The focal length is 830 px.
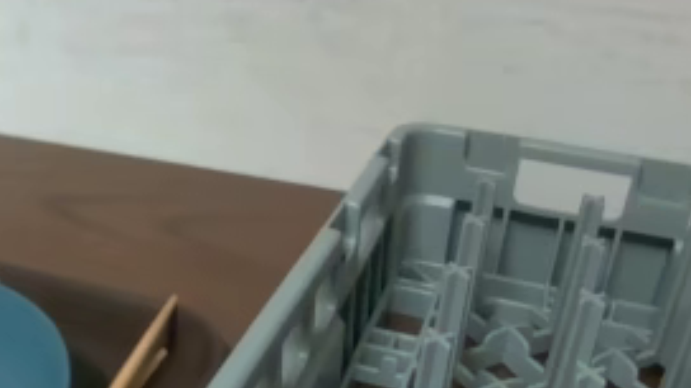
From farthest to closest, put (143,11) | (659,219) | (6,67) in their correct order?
(6,67) > (143,11) > (659,219)

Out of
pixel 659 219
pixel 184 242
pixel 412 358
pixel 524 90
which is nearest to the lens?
pixel 412 358

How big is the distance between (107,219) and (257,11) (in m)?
0.184

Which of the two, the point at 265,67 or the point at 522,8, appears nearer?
the point at 522,8

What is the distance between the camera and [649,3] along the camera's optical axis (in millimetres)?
552

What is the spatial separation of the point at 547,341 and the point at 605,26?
233 millimetres

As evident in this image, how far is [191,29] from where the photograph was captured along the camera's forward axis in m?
0.621

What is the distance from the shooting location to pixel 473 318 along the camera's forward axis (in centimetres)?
44.9

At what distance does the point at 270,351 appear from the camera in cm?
26.5

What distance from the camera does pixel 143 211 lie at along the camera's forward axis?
57.7 cm

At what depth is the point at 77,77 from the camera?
654mm

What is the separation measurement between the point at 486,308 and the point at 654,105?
0.676 ft

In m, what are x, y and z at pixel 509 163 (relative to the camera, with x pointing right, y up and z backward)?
(0.092, 0.016, -0.480)

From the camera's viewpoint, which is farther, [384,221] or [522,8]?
[522,8]

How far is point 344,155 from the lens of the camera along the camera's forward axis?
0.630m

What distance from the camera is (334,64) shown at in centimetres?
60.8

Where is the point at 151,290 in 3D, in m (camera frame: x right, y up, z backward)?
(-0.115, -0.057, -0.479)

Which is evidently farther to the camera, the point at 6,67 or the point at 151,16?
the point at 6,67

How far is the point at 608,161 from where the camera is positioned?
1.541 feet

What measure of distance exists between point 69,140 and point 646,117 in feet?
1.443

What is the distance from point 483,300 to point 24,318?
24.9cm

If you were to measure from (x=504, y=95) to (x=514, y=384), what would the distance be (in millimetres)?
257

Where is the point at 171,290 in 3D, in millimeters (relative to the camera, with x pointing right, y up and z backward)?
(-103, -57, -481)
